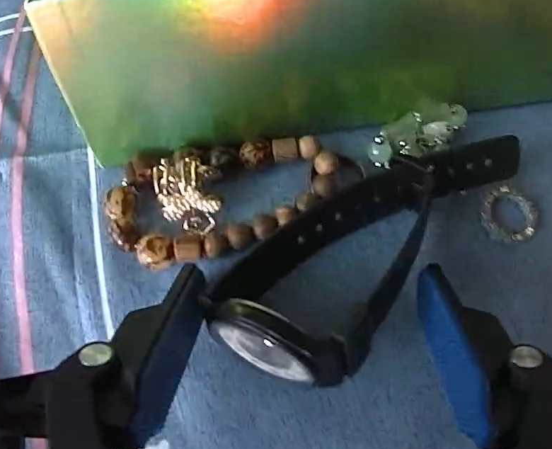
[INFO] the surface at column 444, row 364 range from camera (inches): 3.6
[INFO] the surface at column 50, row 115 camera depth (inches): 6.3
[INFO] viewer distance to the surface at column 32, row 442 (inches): 4.1
